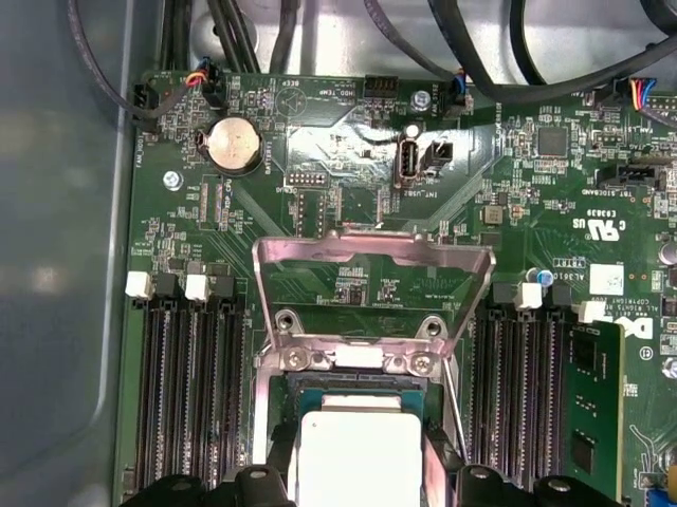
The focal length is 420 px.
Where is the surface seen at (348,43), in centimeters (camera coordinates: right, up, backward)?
(0.5, 9.1, -17.8)

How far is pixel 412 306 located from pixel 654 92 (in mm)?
128

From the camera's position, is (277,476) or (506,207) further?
(506,207)

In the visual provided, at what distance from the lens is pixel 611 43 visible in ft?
0.580

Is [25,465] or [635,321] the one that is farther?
[635,321]

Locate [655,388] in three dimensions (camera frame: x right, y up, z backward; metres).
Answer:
(0.122, -0.050, -0.158)

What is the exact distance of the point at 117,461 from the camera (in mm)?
156

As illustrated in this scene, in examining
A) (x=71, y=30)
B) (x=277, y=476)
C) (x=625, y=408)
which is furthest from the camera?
(x=625, y=408)

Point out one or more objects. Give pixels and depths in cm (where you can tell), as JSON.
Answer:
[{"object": "load plate", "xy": [369, 245]}, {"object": "green motherboard", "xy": [317, 169], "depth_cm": 16.2}]

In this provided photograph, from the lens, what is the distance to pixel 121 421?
156 millimetres

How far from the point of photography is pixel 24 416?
114mm

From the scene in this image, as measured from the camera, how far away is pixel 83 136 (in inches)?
5.28

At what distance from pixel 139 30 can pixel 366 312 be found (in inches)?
5.61

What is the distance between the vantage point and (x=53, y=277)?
12.3 cm

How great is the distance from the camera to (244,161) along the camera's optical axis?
0.514 feet

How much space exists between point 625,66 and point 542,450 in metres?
0.144

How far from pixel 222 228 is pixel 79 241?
0.157 ft

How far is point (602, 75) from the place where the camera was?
0.153 meters
